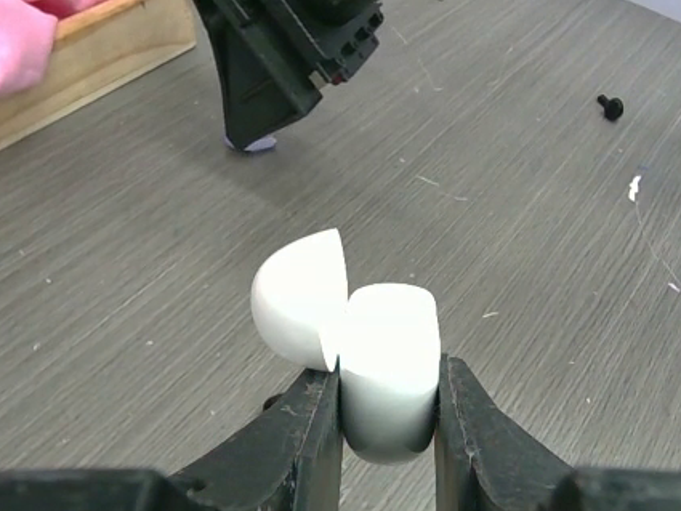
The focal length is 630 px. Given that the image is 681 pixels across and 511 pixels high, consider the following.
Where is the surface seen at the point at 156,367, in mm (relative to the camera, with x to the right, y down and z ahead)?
(-90, 56, 314)

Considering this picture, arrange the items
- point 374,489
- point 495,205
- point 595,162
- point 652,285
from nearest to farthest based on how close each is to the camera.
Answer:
point 374,489 → point 652,285 → point 495,205 → point 595,162

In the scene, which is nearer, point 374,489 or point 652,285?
point 374,489

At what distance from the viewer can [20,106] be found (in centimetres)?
41.0

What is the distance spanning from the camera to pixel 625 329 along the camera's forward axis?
0.346m

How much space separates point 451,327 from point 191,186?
184 millimetres

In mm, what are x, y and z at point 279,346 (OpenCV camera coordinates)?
(-12, 18, 126)

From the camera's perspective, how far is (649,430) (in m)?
0.303

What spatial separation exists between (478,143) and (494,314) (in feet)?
0.508

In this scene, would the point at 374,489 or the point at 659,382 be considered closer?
the point at 374,489

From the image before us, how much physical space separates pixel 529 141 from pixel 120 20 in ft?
0.965

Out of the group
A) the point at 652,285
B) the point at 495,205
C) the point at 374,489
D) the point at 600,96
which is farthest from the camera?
the point at 600,96

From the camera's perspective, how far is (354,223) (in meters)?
0.390

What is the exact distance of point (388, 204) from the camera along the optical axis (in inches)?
15.86

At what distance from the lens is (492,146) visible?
45.2 centimetres

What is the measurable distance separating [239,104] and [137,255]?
0.102 meters

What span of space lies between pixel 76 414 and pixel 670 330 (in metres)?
0.319

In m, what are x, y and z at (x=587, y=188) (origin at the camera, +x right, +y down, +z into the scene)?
(0.172, -0.047, 0.427)

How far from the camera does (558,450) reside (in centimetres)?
29.3

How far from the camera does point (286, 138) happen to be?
0.441 m

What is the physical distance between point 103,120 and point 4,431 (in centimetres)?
22.7

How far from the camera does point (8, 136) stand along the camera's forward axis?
1.354ft

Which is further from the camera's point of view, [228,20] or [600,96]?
[600,96]
